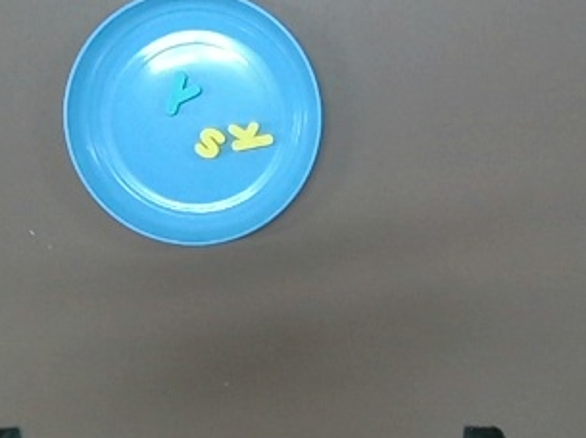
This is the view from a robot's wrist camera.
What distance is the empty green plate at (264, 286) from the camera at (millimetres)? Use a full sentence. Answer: The camera can't see the empty green plate from here.
